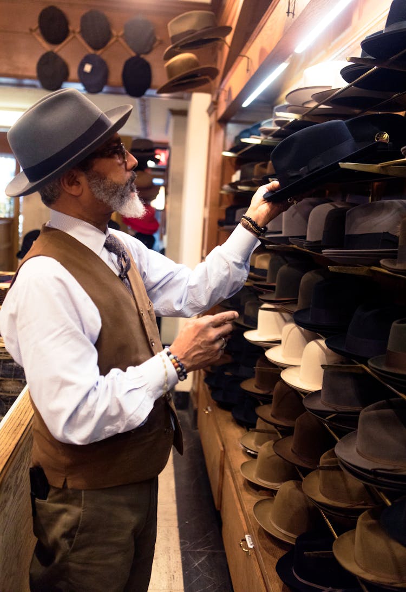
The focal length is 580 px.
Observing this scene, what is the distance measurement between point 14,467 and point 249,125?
3431 millimetres

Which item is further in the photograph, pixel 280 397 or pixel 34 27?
pixel 34 27

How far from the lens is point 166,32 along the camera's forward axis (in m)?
4.76

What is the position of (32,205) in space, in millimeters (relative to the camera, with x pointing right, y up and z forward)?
(-1983, 1053, 6762)

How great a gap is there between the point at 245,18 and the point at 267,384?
2.17 meters

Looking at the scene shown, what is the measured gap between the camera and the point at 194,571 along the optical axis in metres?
3.10

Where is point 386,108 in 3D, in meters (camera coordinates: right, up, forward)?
(0.65, 0.67, 2.06)

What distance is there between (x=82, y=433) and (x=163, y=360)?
0.29m

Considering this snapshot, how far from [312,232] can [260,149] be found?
145 cm

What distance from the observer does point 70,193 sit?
177 cm

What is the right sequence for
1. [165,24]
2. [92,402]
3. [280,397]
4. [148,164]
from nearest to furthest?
1. [92,402]
2. [280,397]
3. [165,24]
4. [148,164]

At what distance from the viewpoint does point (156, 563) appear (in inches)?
124

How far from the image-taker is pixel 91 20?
15.1 feet

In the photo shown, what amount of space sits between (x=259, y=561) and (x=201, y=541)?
1.13 meters

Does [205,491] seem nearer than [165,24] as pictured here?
Yes

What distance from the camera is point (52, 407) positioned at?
1487 millimetres

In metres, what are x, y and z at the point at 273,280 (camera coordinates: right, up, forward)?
(0.37, 0.08, 3.08)

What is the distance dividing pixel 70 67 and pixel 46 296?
12.5 ft

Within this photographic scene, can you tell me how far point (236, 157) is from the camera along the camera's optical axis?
15.1 ft

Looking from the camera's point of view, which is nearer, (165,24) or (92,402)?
(92,402)

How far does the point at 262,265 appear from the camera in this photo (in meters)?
3.52

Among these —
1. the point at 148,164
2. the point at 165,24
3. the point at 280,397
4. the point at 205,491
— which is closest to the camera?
the point at 280,397

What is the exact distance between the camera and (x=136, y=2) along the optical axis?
4629 mm
